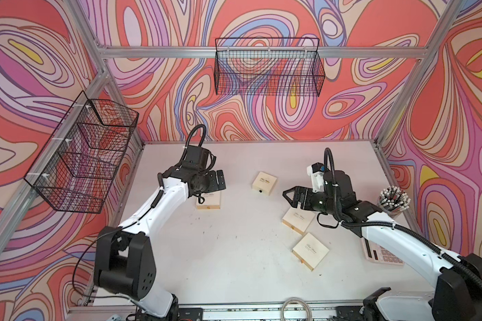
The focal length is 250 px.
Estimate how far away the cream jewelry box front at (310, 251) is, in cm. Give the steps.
Real span ≈ 9.5 cm
Opposite edges: (301, 261), (320, 241)
Span in the image = √((320 − 301)² + (261 − 241)²) = 28 px
Depth = focal length × real span / span in the image = 250 × 9.5 / 28 = 84.8 cm
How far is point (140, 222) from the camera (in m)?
0.478
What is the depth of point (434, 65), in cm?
90.7
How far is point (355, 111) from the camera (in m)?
1.140
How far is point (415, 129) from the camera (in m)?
1.027
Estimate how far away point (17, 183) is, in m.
0.605
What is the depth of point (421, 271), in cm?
47.8
